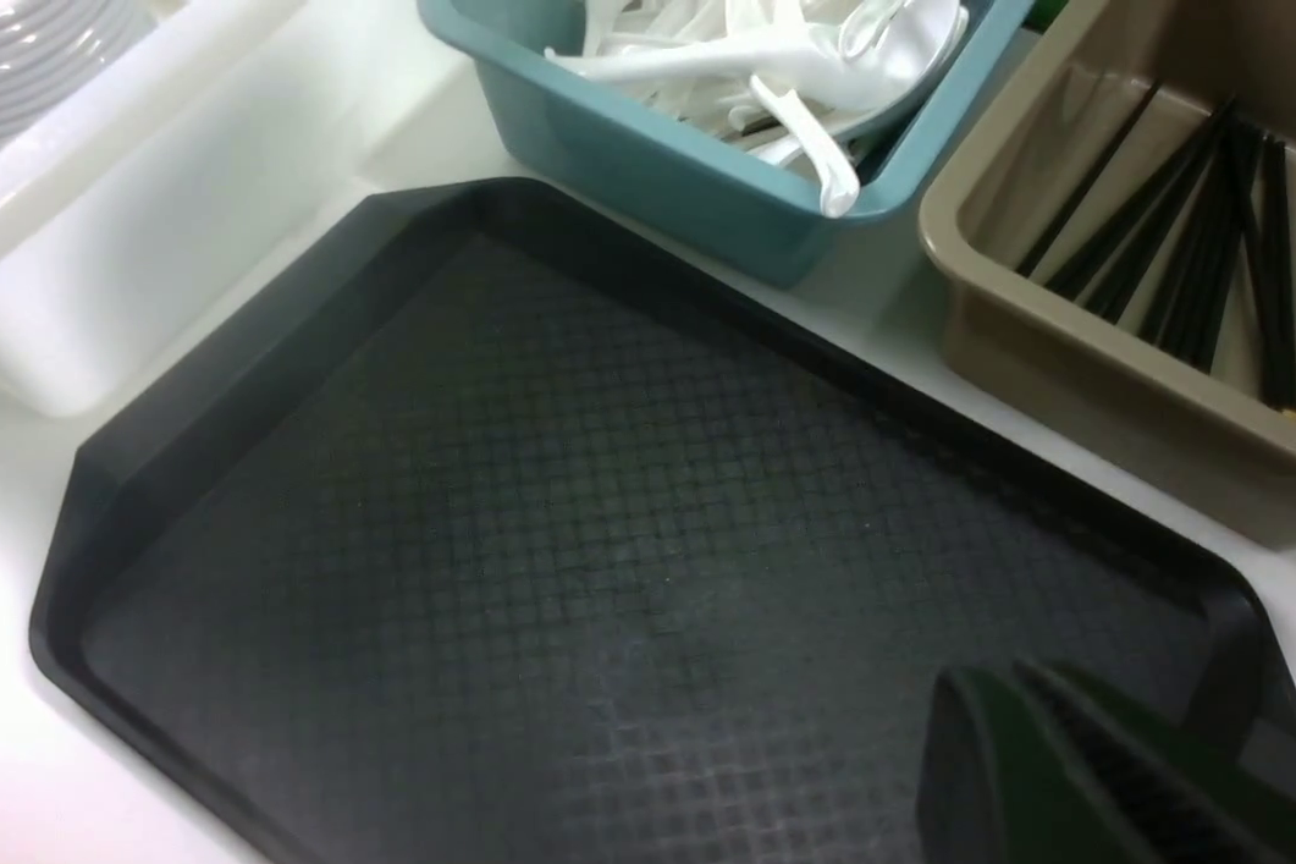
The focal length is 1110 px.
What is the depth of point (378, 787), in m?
0.394
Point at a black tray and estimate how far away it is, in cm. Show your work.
Pixel: (534, 489)
Endpoints: (55, 529), (1169, 529)
Apparent span = 1169 - 55 = 1114 px
True span ≈ 44.1 cm
Distance = focal length × true span / apparent span = 1110 × 44.1 / 1114 = 43.9 cm
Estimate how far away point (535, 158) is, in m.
0.534
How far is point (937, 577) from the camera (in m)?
0.450
